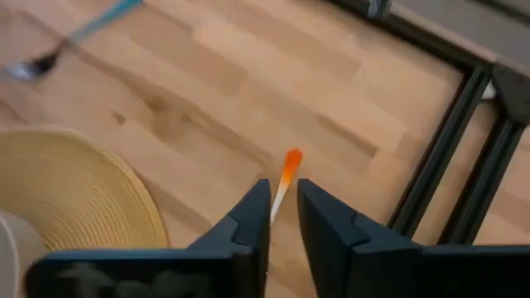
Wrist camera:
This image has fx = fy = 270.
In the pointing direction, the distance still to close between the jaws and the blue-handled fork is 26.1 centimetres.
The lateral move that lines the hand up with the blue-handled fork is 31.7 centimetres to the left.
